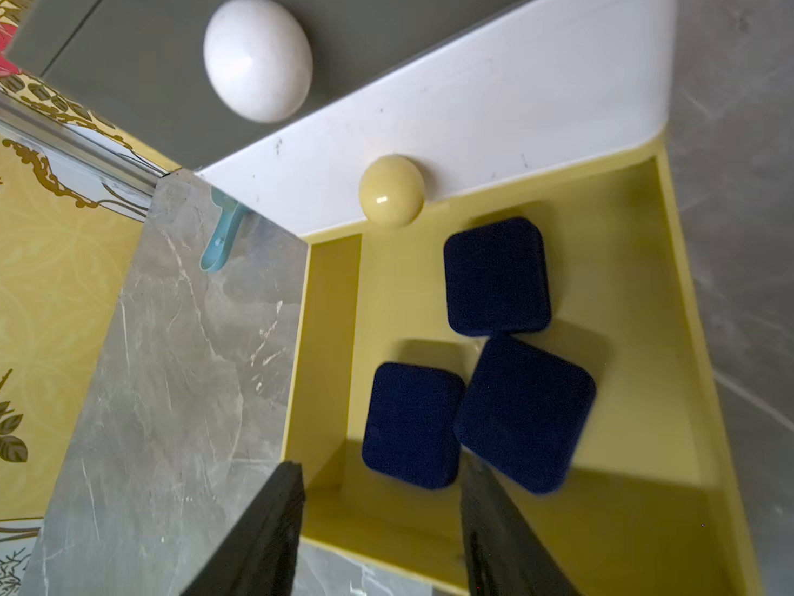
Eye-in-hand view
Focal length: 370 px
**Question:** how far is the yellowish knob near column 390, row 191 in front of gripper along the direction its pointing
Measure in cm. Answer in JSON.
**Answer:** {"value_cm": 8.3}

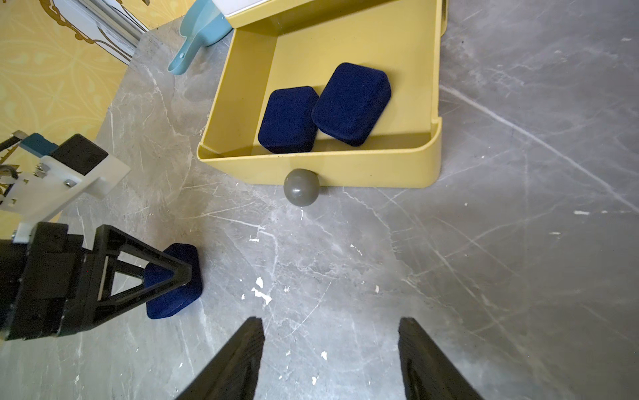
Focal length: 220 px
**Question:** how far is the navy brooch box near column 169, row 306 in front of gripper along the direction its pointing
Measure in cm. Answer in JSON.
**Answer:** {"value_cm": 8.7}

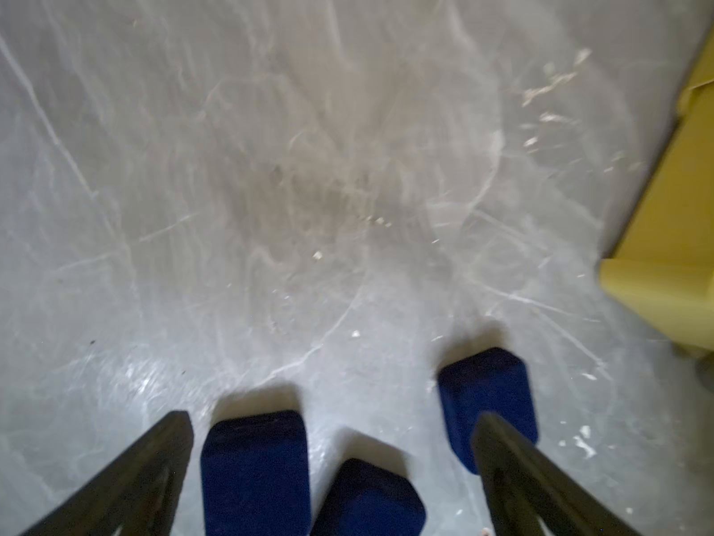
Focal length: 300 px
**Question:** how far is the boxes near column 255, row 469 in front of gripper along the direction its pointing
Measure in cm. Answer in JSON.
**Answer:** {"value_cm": 2.5}

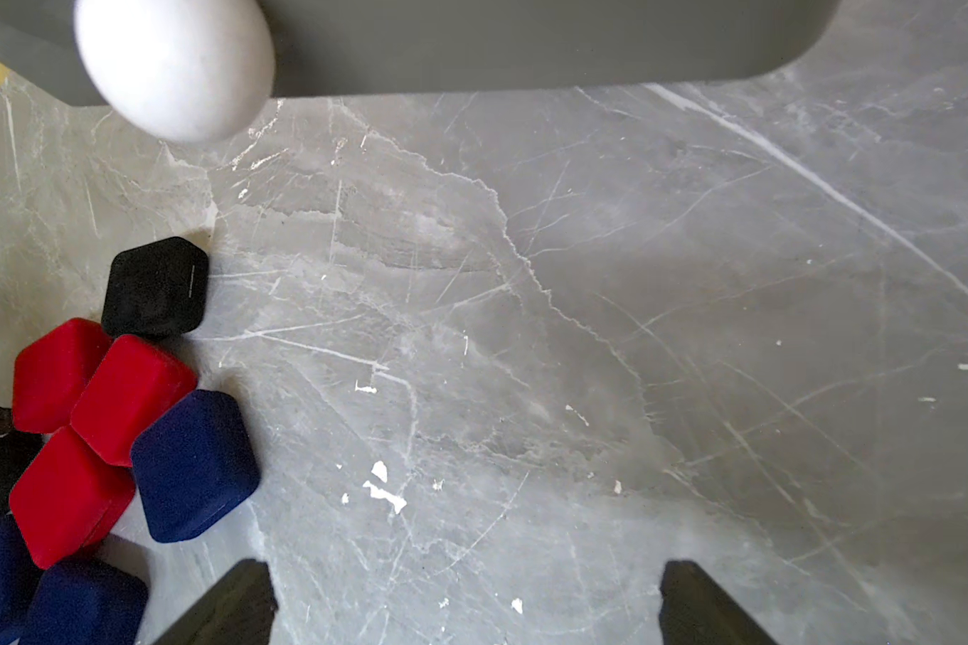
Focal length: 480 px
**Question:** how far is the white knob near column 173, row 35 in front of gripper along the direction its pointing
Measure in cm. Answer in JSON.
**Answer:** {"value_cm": 1.8}

